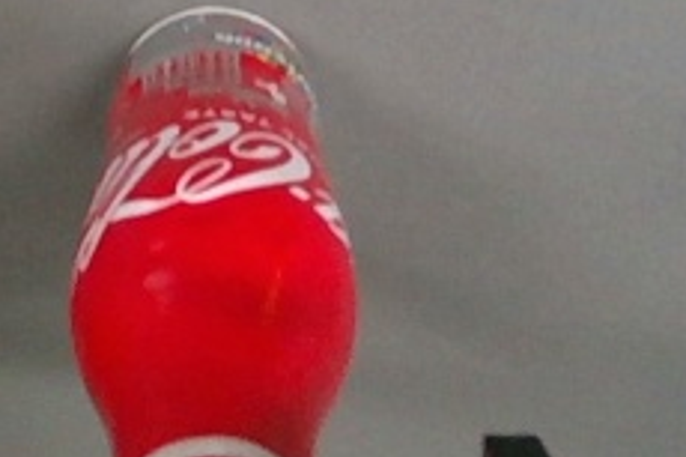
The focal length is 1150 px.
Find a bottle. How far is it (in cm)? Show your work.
Position in the image: (210, 318)
Edges: (82, 367), (344, 367)
Apparent size = 344 - 82 = 262 px
True size ≈ 4.5 cm
Distance from the camera = focal length · true size / apparent size = 1150 · 4.5 / 262 = 19.8 cm
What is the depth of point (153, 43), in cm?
28.9
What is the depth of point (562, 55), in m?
0.31
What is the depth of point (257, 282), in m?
0.19
